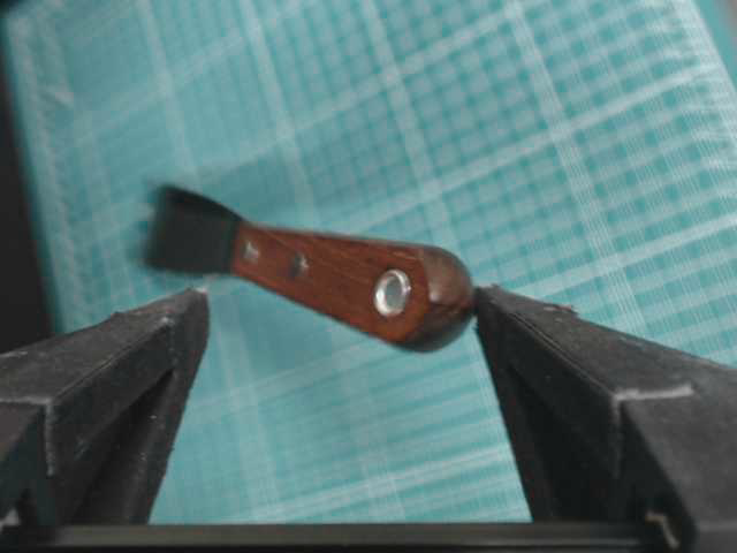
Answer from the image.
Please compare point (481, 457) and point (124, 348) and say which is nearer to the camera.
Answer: Point (124, 348).
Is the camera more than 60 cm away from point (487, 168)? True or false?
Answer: False.
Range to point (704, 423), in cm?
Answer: 7.7 cm.
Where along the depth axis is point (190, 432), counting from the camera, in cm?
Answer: 31.9 cm.
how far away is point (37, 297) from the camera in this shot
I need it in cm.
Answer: 35.4 cm.
